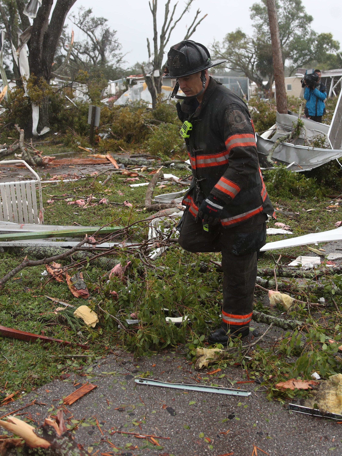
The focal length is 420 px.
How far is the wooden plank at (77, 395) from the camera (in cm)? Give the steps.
Opposite edges: (63, 404), (92, 384)
Physical size ≈ 18.8 cm
Size in the image = √((92 - 63)² + (404 - 384)²) = 35 px
Depth = focal length × physical size / size in the image = 420 × 18.8 / 35 = 225.6 cm
